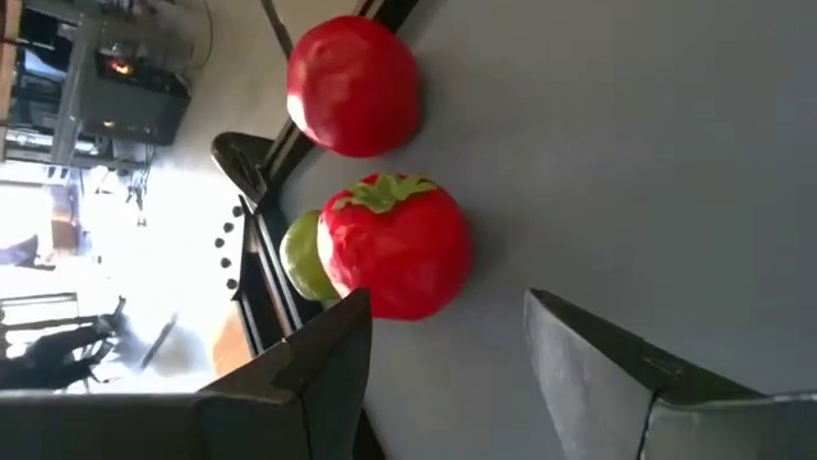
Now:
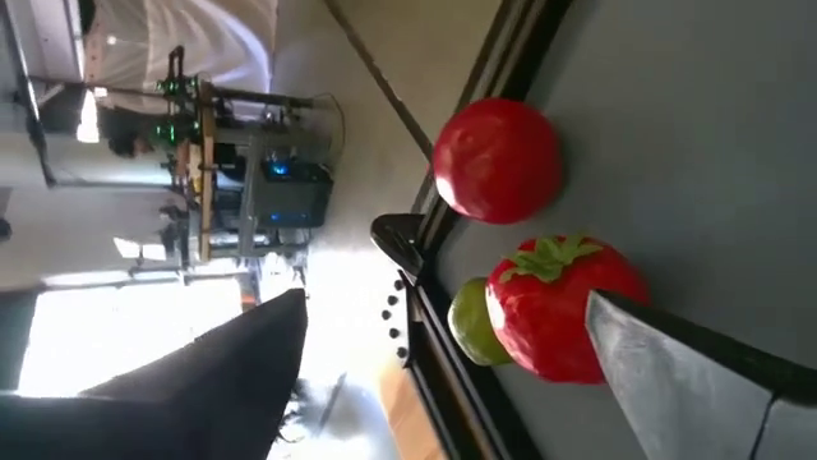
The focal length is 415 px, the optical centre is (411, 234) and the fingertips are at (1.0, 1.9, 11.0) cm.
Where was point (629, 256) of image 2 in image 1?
[461, 202]
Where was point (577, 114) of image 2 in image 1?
[443, 56]
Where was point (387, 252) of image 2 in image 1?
[228, 173]
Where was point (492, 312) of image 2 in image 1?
[321, 241]
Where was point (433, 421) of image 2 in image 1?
[254, 350]
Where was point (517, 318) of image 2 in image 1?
[344, 249]
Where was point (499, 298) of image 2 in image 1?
[330, 226]
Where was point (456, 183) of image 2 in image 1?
[308, 102]
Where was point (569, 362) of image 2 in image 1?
[390, 297]
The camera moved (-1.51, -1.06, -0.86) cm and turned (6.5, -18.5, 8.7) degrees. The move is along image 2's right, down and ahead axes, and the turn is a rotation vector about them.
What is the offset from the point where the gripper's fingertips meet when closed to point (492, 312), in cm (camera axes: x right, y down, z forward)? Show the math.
Same point in image 1: (321, 241)
Lens distortion: small
With the camera's turn undone = (321, 241) rotated by (-6.5, 18.5, -8.7) degrees = (462, 291)
Shift in x = 462 - 492 = -30 px
Pixels from centre = 462 - 411 = 51 px
Depth = (focal length * move right - pixels from centre * move ahead) / shift = (415 * (-1.51) - 51 * (-0.86)) / (-30) = (-626.65 - (-43.86)) / (-30) = -582.79 / (-30) = 19.4 cm
Right of the camera = (x - centre x) * depth / focal length = (492 - 411) * 19.4 / 415 = 3.8 cm
Down from the camera = (y - centre y) * depth / focal length = (312 - 234) * 19.4 / 415 = 3.6 cm
Offset = (right, down, depth) - fingertips = (3.8, 3.6, 19.4) - (1.0, 1.9, 11.0) = (2.8, 1.7, 8.4) cm
Between the fingers? no
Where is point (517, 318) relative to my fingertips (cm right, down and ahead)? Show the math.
Same point in image 1: (344, 249)
Lens distortion: small
With the camera's turn undone = (344, 249) rotated by (-6.5, 18.5, -8.7) degrees = (486, 297)
Shift in x = 486 - 517 = -31 px
Pixels from centre = 486 - 411 = 75 px
Depth = (focal length * move right - pixels from centre * move ahead) / shift = (415 * (-1.51) - 75 * (-0.86)) / (-31) = (-626.65 - (-64.5)) / (-31) = -562.15 / (-31) = 18.1 cm
Right of the camera = (x - centre x) * depth / focal length = (517 - 411) * 18.1 / 415 = 4.6 cm
Down from the camera = (y - centre y) * depth / focal length = (318 - 234) * 18.1 / 415 = 3.7 cm
Offset = (right, down, depth) - fingertips = (4.6, 3.7, 18.1) - (1.0, 1.9, 11.0) = (3.6, 1.8, 7.1) cm
Between the fingers? no
